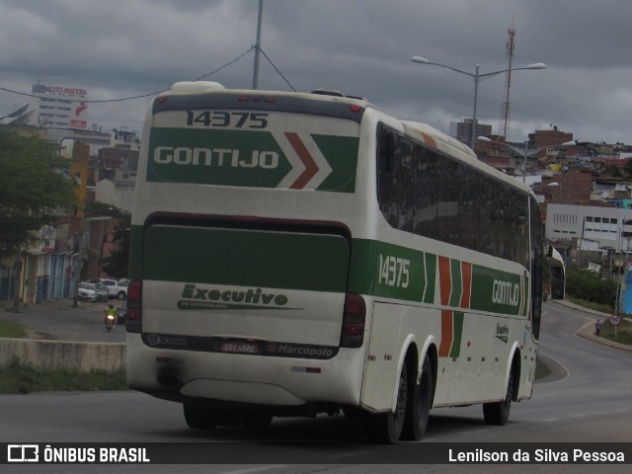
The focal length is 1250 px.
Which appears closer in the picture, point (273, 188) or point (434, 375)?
point (273, 188)

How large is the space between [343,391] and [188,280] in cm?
199

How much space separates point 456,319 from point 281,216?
4.49m

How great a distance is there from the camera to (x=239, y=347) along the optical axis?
1282 cm

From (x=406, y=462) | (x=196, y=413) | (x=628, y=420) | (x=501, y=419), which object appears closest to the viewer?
(x=406, y=462)

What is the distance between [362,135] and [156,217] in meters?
2.36

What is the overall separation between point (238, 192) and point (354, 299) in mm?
1658

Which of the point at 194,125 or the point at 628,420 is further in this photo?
the point at 628,420

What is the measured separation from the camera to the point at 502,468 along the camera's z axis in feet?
42.8

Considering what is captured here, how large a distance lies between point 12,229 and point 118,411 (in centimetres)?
5403

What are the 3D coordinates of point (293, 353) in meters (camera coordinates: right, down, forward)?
(-0.23, 1.18, 12.68)

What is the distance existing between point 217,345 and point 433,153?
399 cm

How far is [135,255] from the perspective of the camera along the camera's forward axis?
1327 centimetres

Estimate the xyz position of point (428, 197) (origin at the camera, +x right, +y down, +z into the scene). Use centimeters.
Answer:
(134, -48, 1495)

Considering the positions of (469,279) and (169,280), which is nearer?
(169,280)

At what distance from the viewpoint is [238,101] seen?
43.4 ft

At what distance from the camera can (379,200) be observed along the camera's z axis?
1301 cm

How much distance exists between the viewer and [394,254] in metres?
13.6

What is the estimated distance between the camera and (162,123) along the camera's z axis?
13.4 metres

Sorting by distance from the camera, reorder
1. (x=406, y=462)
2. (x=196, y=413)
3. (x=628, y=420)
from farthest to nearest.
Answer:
(x=628, y=420) → (x=196, y=413) → (x=406, y=462)

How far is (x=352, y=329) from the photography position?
41.4 ft

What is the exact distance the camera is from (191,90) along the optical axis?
44.5ft

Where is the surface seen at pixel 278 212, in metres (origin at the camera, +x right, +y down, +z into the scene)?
(-0.38, -0.25, 12.84)
